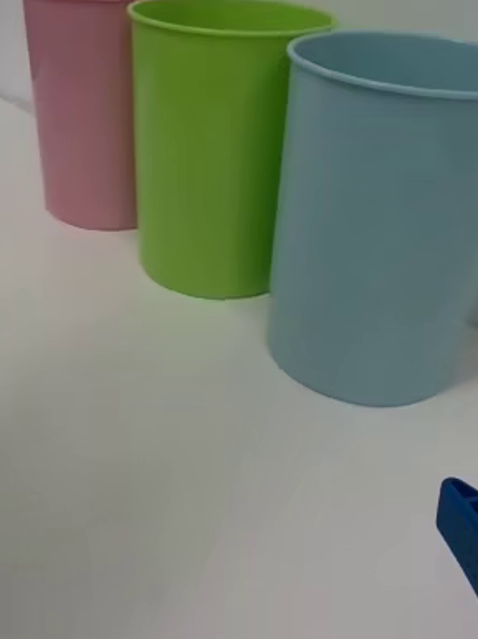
Input: Can you tell how far the spot at (260, 310) is from the camera? [metres]
Output: 0.571
Input: Tell me the distance from the camera to the spot at (377, 53). [metres]
Output: 0.479
Input: How far is the spot at (134, 414) from where the picture was taken? [metres]
Output: 0.447
Input: How much farther from the viewer is the spot at (310, 399) than the spot at (366, 542)? [metres]
Output: 0.100
